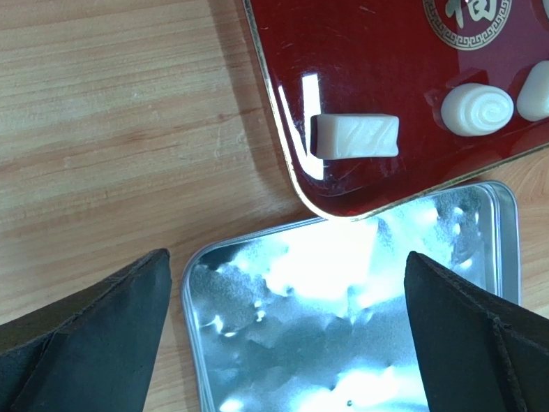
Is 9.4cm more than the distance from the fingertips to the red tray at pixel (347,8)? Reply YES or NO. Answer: NO
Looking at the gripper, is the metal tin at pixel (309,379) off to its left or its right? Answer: right
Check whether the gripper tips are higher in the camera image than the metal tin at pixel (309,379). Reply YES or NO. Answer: YES
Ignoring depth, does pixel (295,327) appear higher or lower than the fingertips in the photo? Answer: lower
